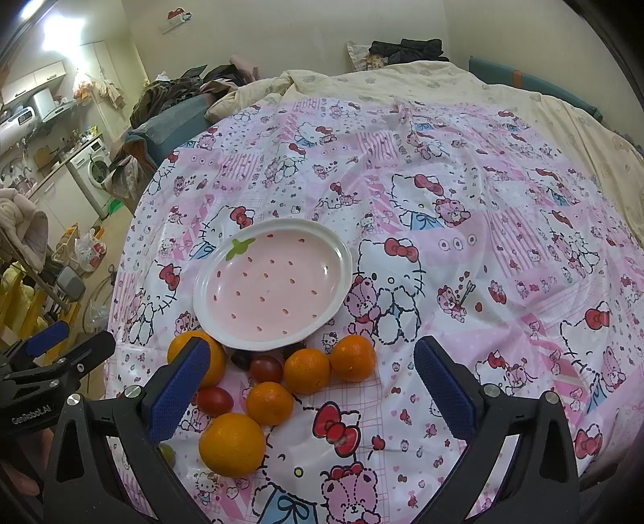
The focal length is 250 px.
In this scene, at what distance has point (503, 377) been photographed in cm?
17.1

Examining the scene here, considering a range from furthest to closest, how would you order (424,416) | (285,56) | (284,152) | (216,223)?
(285,56) → (284,152) → (216,223) → (424,416)

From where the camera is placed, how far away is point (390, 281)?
0.264m

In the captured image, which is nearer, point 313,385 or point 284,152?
point 313,385

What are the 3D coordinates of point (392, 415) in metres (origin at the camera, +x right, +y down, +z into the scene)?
(0.066, 0.122, 0.173)

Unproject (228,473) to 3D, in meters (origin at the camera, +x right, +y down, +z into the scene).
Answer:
(-0.068, 0.167, 0.142)

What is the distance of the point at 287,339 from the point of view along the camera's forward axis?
9.22 inches

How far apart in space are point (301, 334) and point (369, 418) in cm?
10.2

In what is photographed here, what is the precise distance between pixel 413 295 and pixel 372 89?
0.981 m

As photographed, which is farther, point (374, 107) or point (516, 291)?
point (374, 107)

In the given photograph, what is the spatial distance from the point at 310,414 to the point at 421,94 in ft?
3.580

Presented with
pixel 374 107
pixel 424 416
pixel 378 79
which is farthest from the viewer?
pixel 378 79

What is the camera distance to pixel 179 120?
21.19 inches

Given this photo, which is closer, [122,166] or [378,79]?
[122,166]

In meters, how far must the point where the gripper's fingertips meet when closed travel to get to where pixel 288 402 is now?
0.111

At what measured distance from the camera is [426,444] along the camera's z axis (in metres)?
0.155

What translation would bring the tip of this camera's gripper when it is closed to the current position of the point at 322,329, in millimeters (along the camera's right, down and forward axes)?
(10, 28, 129)

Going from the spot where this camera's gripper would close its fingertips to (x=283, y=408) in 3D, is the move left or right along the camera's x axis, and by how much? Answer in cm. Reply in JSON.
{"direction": "left", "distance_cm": 2.6}

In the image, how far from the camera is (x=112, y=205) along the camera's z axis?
2.098 metres

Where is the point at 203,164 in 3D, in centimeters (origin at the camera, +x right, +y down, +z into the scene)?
(-25.8, -24.6, 51.2)

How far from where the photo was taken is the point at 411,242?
0.294 meters

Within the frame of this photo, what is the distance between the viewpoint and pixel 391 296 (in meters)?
0.256

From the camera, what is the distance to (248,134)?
23.60 inches

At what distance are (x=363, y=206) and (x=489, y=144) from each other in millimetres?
398

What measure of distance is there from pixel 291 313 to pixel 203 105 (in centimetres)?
82.9

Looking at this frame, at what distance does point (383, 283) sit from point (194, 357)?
0.705 ft

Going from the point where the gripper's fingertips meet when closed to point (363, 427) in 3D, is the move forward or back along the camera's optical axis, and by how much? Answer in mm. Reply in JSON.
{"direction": "forward", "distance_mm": 41}
